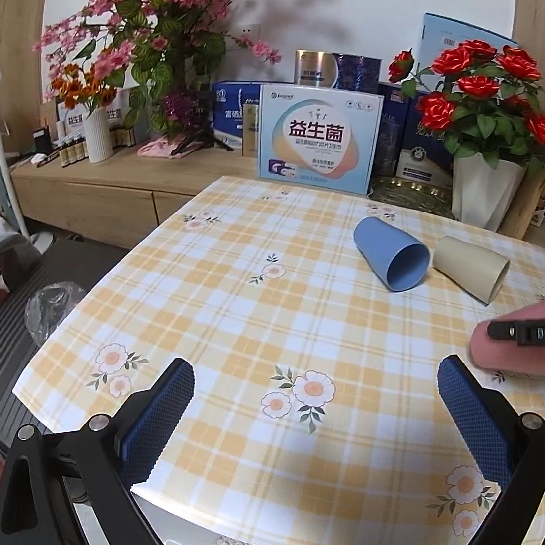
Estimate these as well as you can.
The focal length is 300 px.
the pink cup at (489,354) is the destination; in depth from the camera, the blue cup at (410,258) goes closer
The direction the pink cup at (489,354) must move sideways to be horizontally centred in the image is left.
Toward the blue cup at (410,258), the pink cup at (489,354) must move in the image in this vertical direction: up.
